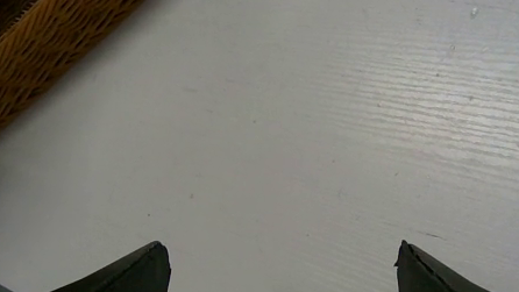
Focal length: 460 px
Question: Is the wicker tray at [57, 33] on the left or right of the gripper as seen in the photo?
Answer: left

Question: How far from the camera would you say the wicker tray at [57, 33] is in millimeters? Roughly is fine.
Answer: 346 millimetres

